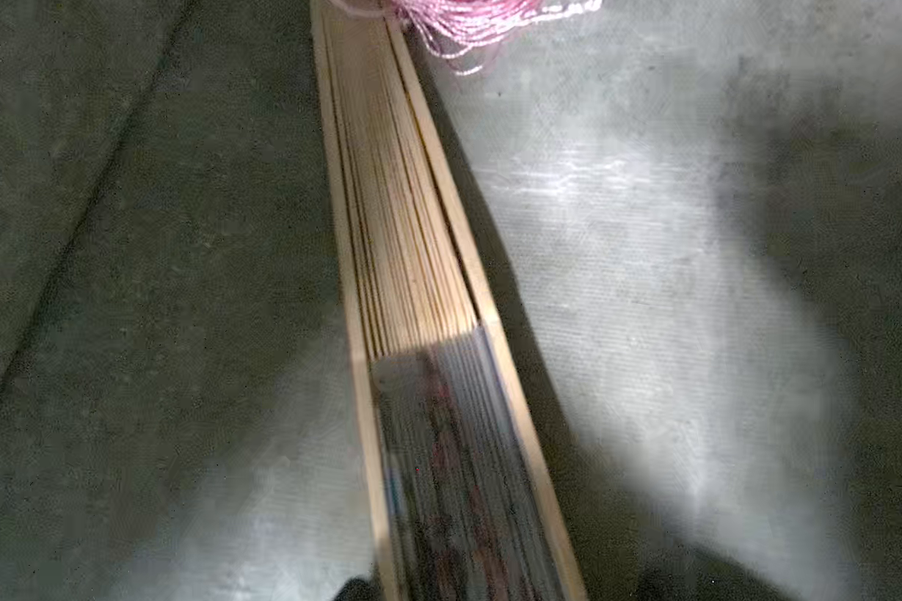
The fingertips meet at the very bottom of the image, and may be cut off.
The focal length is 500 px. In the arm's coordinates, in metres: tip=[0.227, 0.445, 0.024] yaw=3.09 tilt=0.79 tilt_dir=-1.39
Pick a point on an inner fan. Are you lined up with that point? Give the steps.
Inner fan: pixel (429, 283)
Spot straight below the gripper: (492, 592)
Error right in the picture ≈ -0.011 m
Error up in the picture ≈ 0.056 m
Picture right, in the arm's axes = (cos(yaw), sin(yaw)) = (cos(3.09), sin(3.09)) = (-0.999, 0.052)
Picture up, in the arm's axes = (-sin(yaw), cos(yaw)) = (-0.052, -0.999)
Move = error right · picture right + error up · picture up = -0.011 · (-0.999, 0.052) + 0.056 · (-0.052, -0.999) = (0.008, -0.057) m
New position = tip + move = (0.227, 0.445) + (0.008, -0.057) = (0.235, 0.388) m
Length of the move = √(0.008² + (-0.057)²) = 0.058 m
Lined up (within 0.02 m)? 0.058 ≥ 0.02, so no
